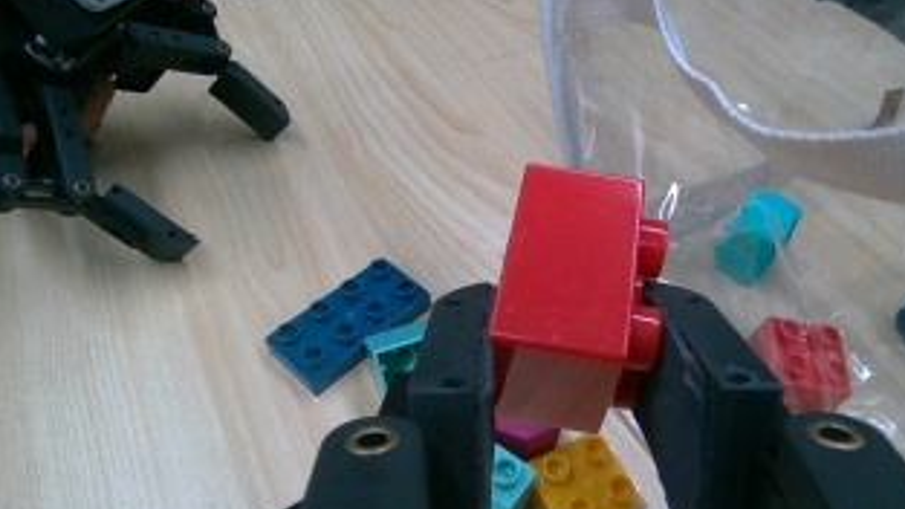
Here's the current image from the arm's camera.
Q1. Along whichever side is longest, how long is the red brick at pixel column 565, row 261, in mm?
A1. 43 millimetres.

